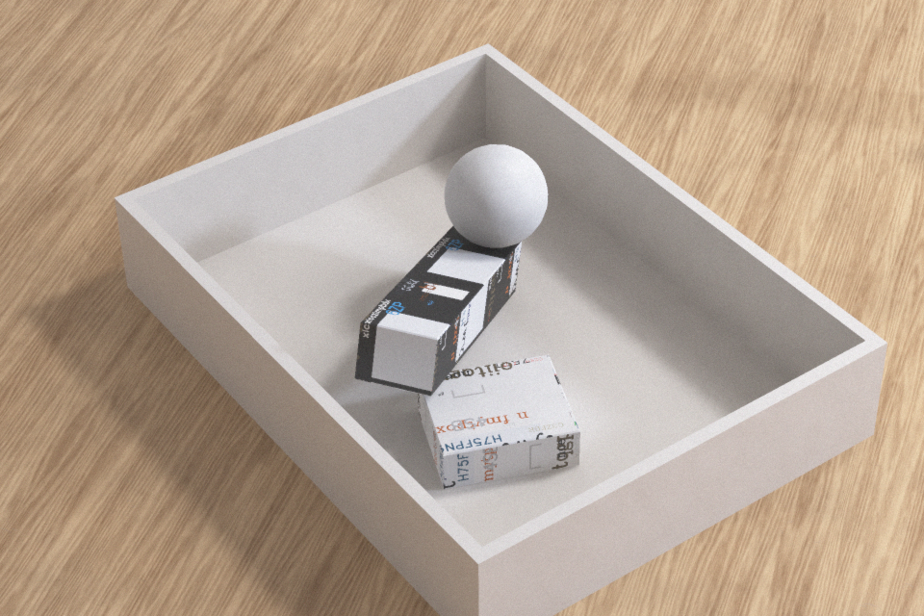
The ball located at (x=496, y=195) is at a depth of 137 cm.
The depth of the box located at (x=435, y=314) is 130 cm.
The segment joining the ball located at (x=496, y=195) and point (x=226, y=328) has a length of 19 cm.
